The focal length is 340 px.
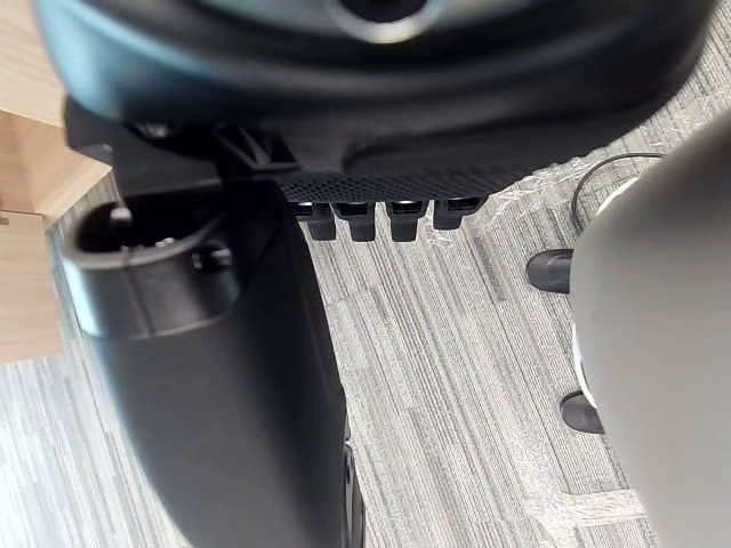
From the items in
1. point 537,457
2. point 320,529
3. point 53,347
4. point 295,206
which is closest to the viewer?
point 320,529

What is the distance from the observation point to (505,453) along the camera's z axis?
612mm

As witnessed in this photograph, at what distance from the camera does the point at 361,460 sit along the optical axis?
2.367 feet

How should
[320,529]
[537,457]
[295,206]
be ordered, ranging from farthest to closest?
[537,457] > [295,206] > [320,529]

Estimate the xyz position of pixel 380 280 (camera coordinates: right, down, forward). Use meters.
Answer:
(0.014, 0.004, 0.683)

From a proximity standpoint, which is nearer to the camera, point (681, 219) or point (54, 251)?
point (681, 219)

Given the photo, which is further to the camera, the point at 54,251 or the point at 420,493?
the point at 54,251

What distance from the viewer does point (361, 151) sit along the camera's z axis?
0.06m

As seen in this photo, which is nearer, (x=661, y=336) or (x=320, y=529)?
(x=320, y=529)

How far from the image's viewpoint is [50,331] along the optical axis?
1.02m

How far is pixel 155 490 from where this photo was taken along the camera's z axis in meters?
0.06

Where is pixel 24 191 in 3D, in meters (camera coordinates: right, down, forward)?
(-1.046, -0.260, 1.004)

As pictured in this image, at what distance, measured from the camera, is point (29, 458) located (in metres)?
1.32

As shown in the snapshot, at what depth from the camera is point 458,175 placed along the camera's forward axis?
6.8 cm

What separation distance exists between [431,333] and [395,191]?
59.6 cm

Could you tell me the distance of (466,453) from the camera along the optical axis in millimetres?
638

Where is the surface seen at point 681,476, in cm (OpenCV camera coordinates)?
(12.7, 8.2, 13.9)

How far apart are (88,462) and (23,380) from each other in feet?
1.61

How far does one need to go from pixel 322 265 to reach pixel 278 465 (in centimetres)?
68.2

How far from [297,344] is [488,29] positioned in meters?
0.05

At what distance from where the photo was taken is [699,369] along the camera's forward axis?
121 mm

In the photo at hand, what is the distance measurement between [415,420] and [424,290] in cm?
25.7

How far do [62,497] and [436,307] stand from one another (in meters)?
1.59
